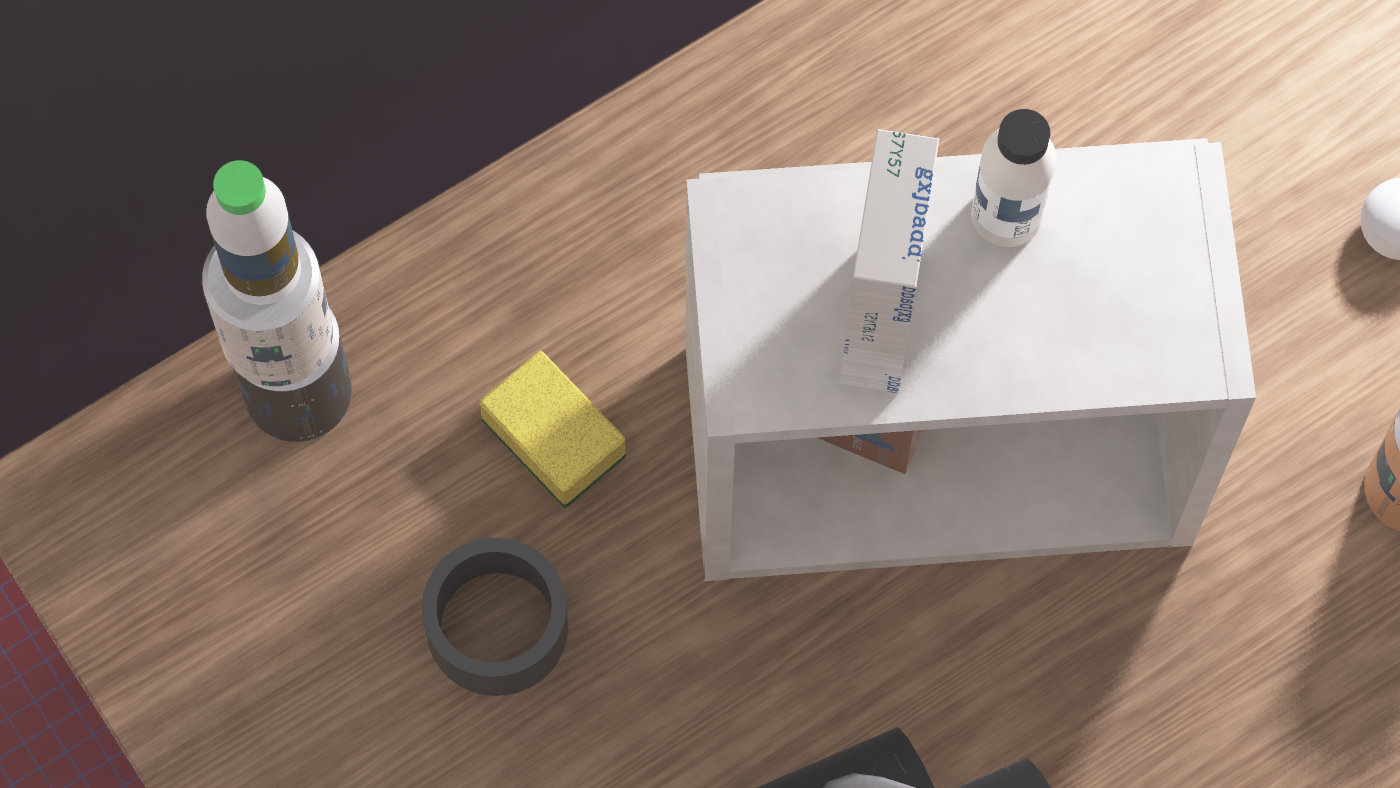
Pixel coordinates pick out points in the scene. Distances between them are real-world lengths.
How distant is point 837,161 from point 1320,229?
1.119 feet

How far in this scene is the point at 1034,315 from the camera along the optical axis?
2.269 metres

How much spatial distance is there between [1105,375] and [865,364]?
0.503 ft

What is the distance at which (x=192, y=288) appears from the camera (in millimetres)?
3274

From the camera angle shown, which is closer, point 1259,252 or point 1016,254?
point 1016,254

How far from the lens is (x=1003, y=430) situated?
2.538 m

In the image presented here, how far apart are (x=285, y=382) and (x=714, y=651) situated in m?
0.340

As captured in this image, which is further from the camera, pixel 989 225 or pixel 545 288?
pixel 545 288

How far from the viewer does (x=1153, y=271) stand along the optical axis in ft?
7.477

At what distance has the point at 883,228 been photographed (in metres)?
2.098

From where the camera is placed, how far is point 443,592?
8.145 ft

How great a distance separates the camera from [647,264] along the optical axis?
2596 mm

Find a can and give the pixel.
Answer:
(274,328)

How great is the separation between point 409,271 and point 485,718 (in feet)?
1.070

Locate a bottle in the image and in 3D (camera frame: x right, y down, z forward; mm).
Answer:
(1014, 179), at (185, -126, 2196)

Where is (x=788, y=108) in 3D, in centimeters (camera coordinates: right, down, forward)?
(6.3, -20.2, 263.7)

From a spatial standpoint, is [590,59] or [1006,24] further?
[590,59]

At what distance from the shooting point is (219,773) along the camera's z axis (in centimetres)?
247.0

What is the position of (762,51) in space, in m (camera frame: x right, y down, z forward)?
(0.044, -0.244, 2.652)
